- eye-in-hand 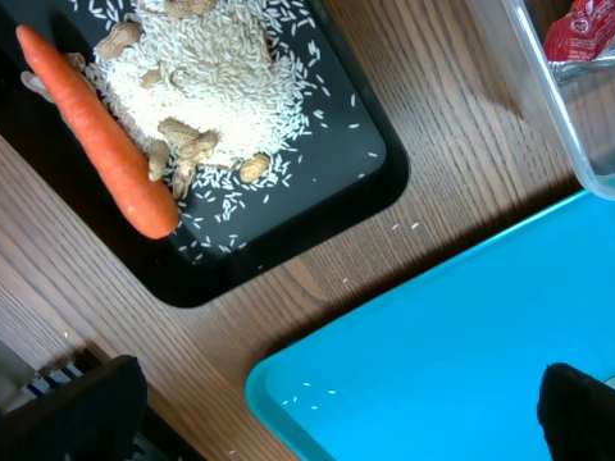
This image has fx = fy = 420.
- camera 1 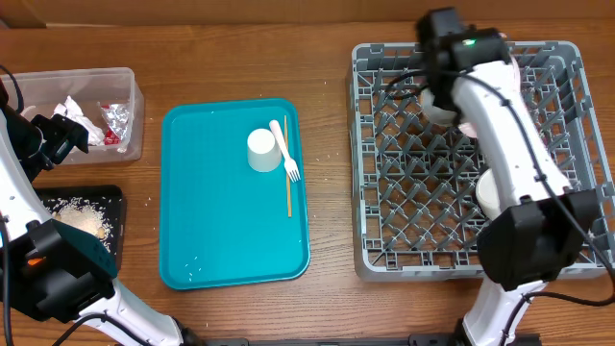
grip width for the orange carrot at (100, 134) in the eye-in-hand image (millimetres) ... 24
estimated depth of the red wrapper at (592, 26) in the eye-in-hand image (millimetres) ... 196
